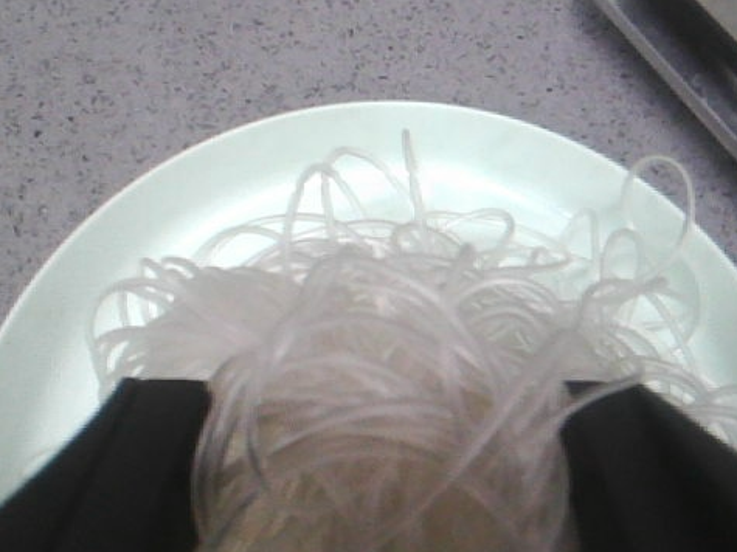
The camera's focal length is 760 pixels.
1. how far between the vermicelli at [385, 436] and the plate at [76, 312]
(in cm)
About 11.0 cm
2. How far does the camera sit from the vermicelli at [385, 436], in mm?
About 109 mm
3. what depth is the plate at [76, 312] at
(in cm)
About 18.9 cm
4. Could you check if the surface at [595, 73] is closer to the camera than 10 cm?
No
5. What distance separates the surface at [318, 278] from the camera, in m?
About 0.140 m
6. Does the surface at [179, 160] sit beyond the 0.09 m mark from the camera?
Yes
